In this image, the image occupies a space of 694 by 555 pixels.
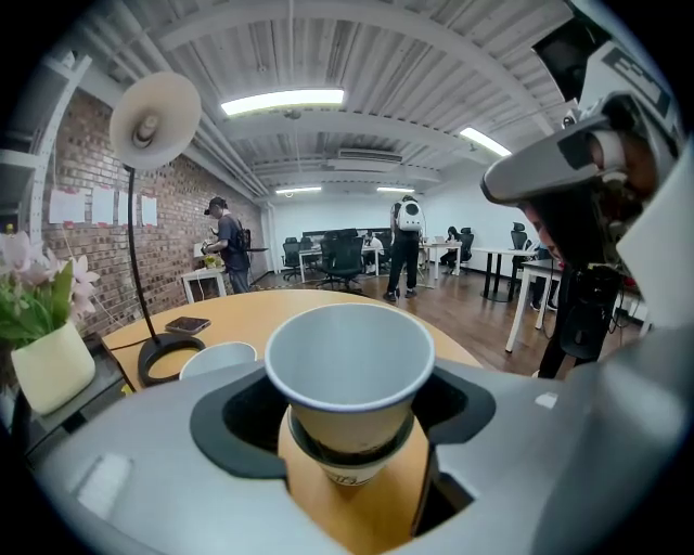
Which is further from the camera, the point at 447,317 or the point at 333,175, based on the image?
the point at 333,175

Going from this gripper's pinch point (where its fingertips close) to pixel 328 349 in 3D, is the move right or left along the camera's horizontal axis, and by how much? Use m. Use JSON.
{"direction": "left", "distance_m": 0.020}

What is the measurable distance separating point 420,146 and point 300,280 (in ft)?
13.601

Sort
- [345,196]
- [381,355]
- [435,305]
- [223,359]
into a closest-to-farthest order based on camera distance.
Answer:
1. [381,355]
2. [223,359]
3. [435,305]
4. [345,196]

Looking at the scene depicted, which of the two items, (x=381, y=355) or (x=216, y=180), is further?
(x=216, y=180)

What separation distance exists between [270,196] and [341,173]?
2123 millimetres

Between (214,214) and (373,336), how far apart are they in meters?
2.151

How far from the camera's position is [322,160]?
2.936 m

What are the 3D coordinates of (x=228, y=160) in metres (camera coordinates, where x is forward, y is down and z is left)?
(1.970, -1.880, 1.888)

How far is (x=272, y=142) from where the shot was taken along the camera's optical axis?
7.623 ft

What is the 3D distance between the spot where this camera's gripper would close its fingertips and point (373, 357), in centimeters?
1.4

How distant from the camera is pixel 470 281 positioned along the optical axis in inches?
114.43

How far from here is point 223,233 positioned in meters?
1.432

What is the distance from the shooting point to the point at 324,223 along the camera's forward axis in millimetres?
4851

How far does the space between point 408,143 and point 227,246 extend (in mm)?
3709

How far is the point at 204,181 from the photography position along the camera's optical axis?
182.6 centimetres

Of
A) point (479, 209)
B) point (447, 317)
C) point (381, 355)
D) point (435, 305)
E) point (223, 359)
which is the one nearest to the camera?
point (381, 355)

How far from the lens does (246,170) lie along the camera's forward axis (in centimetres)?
253.6

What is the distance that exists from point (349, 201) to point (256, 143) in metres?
3.064

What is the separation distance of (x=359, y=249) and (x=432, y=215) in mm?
3467

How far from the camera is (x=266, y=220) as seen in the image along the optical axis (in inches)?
184.02

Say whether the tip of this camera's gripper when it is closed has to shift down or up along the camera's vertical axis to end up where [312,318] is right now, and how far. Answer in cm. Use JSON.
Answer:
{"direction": "up", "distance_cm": 2.5}

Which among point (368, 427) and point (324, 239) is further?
point (324, 239)

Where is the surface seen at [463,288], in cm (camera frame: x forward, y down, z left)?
(251.3, 21.6, -209.9)

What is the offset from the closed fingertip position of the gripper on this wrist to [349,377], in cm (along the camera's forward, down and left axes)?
(0.6, 2.6, 0.4)

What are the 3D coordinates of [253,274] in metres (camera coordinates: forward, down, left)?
(3.851, -0.049, 2.344)

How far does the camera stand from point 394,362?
0.340 feet
